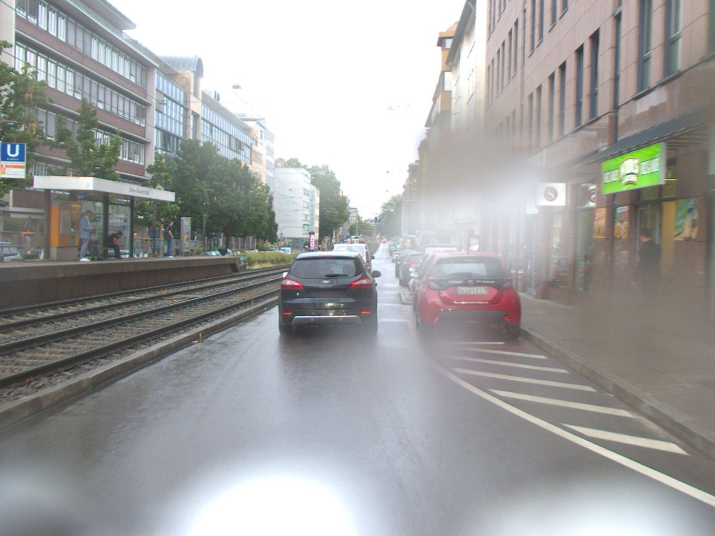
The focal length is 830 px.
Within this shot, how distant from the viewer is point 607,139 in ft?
59.4

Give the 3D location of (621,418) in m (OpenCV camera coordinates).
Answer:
(2.47, 1.34, 7.68)

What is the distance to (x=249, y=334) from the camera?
46.5ft

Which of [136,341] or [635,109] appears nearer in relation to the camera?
[136,341]

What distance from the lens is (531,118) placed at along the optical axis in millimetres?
28462

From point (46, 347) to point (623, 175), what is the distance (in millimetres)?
10467

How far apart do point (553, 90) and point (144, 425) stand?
20.0 meters

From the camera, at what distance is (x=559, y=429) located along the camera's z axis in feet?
23.9

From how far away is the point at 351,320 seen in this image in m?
14.0

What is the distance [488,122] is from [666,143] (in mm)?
28586

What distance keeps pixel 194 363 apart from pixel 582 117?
13.0 meters

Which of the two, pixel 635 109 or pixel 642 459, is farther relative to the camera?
pixel 635 109

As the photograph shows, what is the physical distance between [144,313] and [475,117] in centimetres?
2748

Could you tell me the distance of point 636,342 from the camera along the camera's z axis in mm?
12800

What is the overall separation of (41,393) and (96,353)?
131 inches

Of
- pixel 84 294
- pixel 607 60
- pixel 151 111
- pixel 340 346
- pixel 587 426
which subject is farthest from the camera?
pixel 151 111

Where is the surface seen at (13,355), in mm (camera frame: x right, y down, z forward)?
(-5379, 1302, 13233)

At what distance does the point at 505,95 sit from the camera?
34.5m

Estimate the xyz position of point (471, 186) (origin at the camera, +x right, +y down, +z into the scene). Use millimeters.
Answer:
(6689, -4553, 47998)

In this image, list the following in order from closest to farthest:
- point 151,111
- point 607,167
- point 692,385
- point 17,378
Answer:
point 692,385
point 17,378
point 607,167
point 151,111

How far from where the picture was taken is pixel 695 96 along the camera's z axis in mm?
12761

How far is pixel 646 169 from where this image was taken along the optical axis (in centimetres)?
1308
